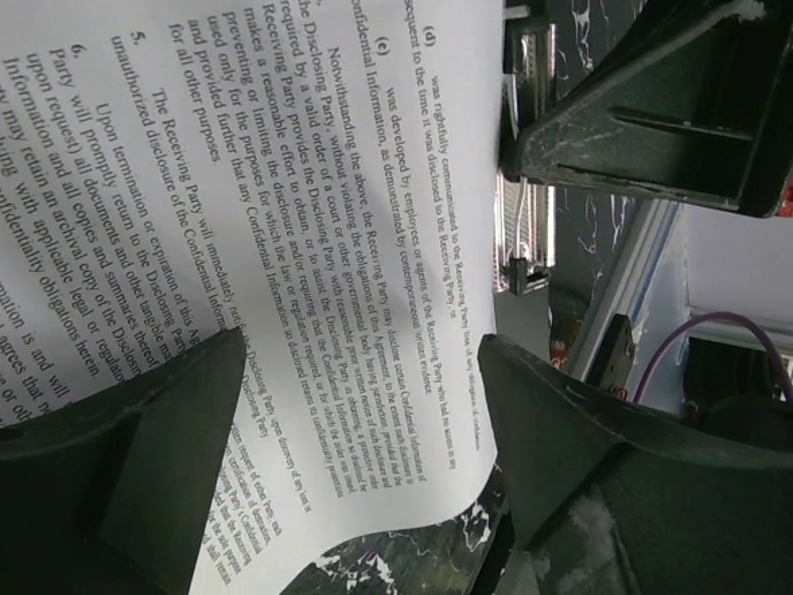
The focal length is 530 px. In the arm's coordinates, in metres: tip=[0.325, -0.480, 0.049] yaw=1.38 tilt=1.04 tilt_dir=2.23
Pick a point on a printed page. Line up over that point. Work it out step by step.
Printed page: pixel (201, 111)
Where the gripper would land: (303, 330)
Error right in the picture ≈ -0.034 m
Error up in the picture ≈ 0.063 m
Picture right, in the arm's axes = (cos(yaw), sin(yaw)) = (cos(1.38), sin(1.38)) = (0.190, 0.982)
Picture up, in the arm's axes = (-sin(yaw), cos(yaw)) = (-0.982, 0.190)
Move = error right × picture right + error up × picture up = -0.034 × (0.190, 0.982) + 0.063 × (-0.982, 0.190) = (-0.068, -0.021) m
Goal = tip + move = (0.325, -0.480) + (-0.068, -0.021) = (0.257, -0.501) m
Distance to move = √((-0.068)² + (-0.021)²) = 0.071 m
Already lined up (within 0.02 m)? 0.071 ≥ 0.02, so no
